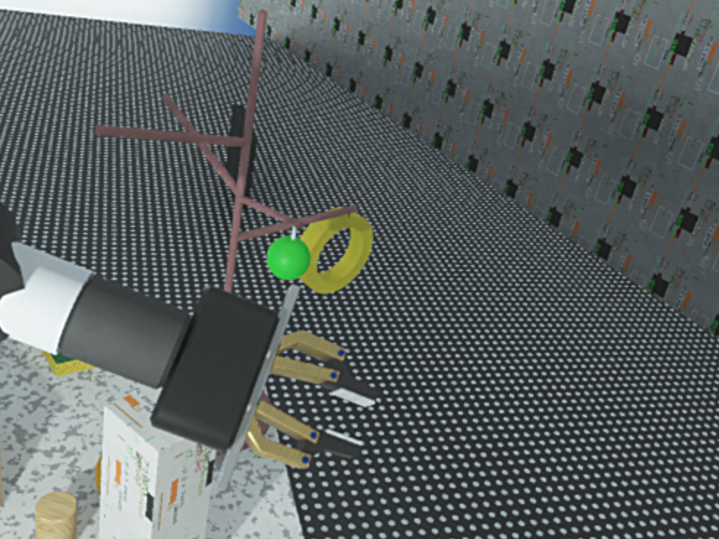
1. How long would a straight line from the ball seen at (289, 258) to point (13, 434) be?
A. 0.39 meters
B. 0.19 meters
A
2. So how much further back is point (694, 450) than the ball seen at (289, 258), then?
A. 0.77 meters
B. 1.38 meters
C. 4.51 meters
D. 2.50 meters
B
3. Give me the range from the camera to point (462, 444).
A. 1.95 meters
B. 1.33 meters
A
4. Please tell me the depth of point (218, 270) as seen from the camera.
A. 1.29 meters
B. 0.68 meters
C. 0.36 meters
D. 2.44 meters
D
